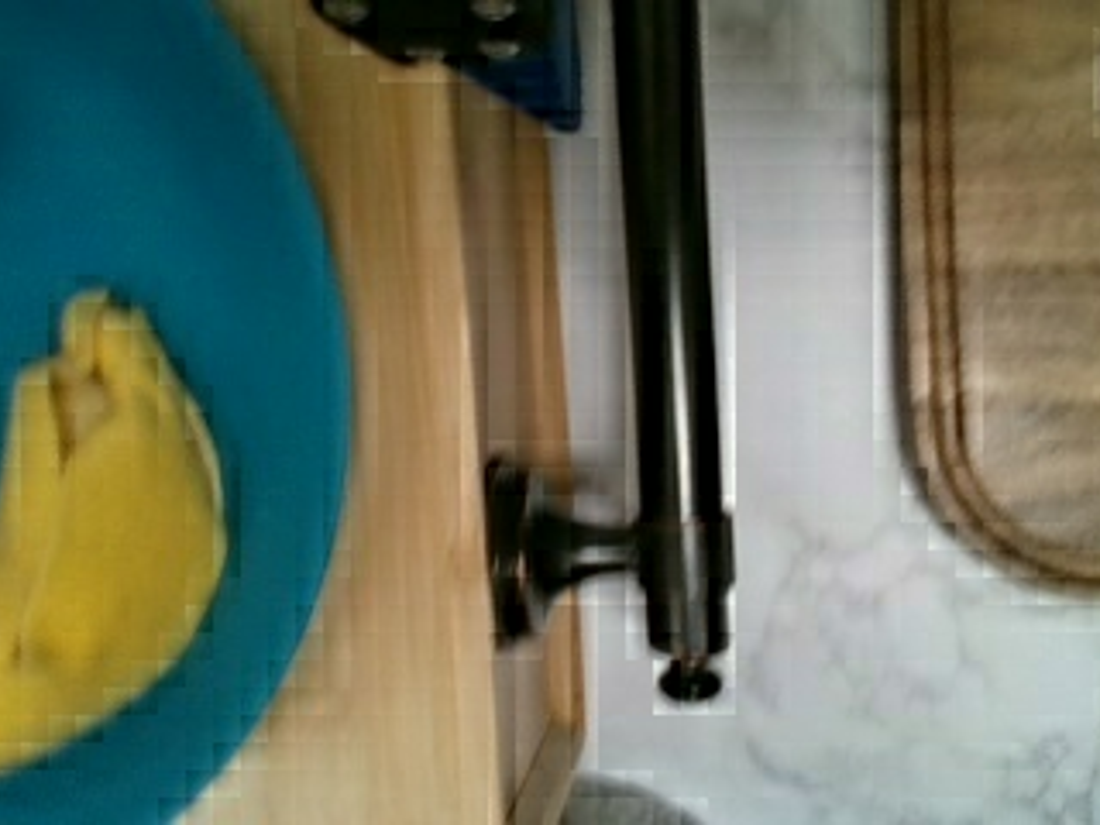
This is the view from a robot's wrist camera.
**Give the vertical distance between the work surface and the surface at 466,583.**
0.132 m

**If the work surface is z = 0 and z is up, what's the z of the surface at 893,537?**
0.000 m

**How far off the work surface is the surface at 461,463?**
0.132 m

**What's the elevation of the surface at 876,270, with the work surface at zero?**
0.000 m

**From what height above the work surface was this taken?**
0.345 m

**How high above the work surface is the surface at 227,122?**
0.146 m

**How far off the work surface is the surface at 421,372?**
0.131 m

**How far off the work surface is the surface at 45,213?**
0.134 m

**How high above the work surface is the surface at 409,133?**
0.131 m

